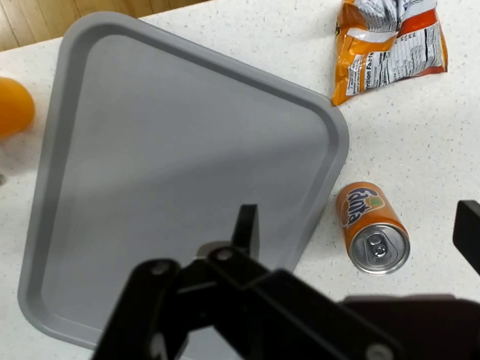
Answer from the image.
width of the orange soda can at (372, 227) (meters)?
0.051
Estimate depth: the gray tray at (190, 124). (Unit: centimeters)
39.3
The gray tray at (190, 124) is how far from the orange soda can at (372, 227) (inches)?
8.6
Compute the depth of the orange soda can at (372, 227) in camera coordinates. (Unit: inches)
12.5
